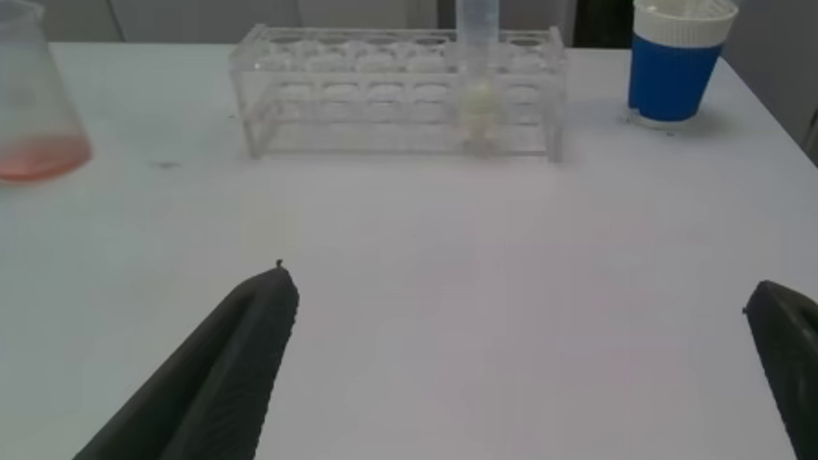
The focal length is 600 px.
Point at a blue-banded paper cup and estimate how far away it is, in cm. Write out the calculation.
Pixel: (682, 26)
Opposite edges: (633, 56), (715, 61)
Apparent size = √((715 − 633)² + (61 − 56)²) = 82 px
Actual size ≈ 6.2 cm
Distance = focal length × actual size ÷ apparent size = 600 × 6.2 ÷ 82 = 45.4 cm
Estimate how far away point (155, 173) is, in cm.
43.6
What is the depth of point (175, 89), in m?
0.544
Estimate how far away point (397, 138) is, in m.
0.470
